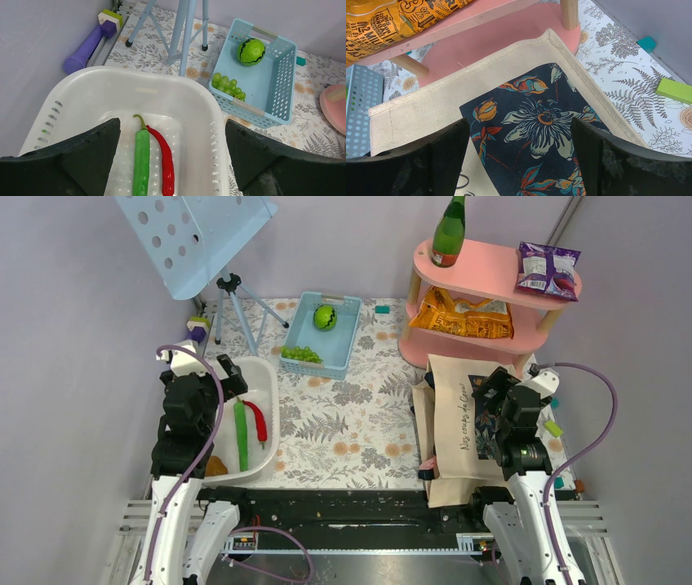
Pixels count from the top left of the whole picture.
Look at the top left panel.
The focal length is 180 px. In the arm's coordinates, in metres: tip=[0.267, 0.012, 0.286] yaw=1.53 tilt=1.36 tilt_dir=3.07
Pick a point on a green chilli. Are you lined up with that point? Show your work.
Green chilli: at (141, 164)
Where the gripper would land if it went straight down: (152, 164)
Offset right in the image ≈ -0.024 m
Offset up in the image ≈ -0.003 m
Image right, in the arm's axes = (cos(yaw), sin(yaw)) = (cos(1.53), sin(1.53)) = (0.041, 0.999)
Image up, in the arm's axes = (-sin(yaw), cos(yaw)) = (-0.999, 0.041)
Move = offset right × image right + offset up × image up = -0.024 × (0.041, 0.999) + (-0.003) × (-0.999, 0.041) = (0.002, -0.024) m
Target = tip + move = (0.267, 0.012) + (0.002, -0.024) = (0.269, -0.012) m
Distance to move = √(0.002² + (-0.024)²) = 0.024 m
Lined up (within 0.02 m)? 0.024 ≥ 0.02, so no
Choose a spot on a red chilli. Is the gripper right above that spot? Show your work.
Red chilli: at (166, 164)
Where the gripper would land if it went straight down: (152, 164)
Offset right in the image ≈ 0.028 m
Offset up in the image ≈ -0.001 m
Image right, in the arm's axes = (cos(yaw), sin(yaw)) = (cos(1.53), sin(1.53)) = (0.041, 0.999)
Image up, in the arm's axes = (-sin(yaw), cos(yaw)) = (-0.999, 0.041)
Move = offset right × image right + offset up × image up = 0.028 × (0.041, 0.999) + (-0.001) × (-0.999, 0.041) = (0.002, 0.028) m
Target = tip + move = (0.267, 0.012) + (0.002, 0.028) = (0.269, 0.040) m
Distance to move = √(0.002² + 0.028²) = 0.028 m
Lined up (within 0.02 m)? 0.028 ≥ 0.02, so no
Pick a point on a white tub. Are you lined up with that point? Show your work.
White tub: at (122, 78)
Where the gripper would land if it went straight down: (152, 164)
Offset right in the image ≈ -0.072 m
Offset up in the image ≈ 0.138 m
Image right, in the arm's axes = (cos(yaw), sin(yaw)) = (cos(1.53), sin(1.53)) = (0.041, 0.999)
Image up, in the arm's axes = (-sin(yaw), cos(yaw)) = (-0.999, 0.041)
Move = offset right × image right + offset up × image up = -0.072 × (0.041, 0.999) + 0.138 × (-0.999, 0.041) = (-0.141, -0.066) m
Target = tip + move = (0.267, 0.012) + (-0.141, -0.066) = (0.126, -0.054) m
Distance to move = √((-0.141)² + (-0.066)²) = 0.156 m
Lined up (within 0.02 m)? 0.156 ≥ 0.02, so no
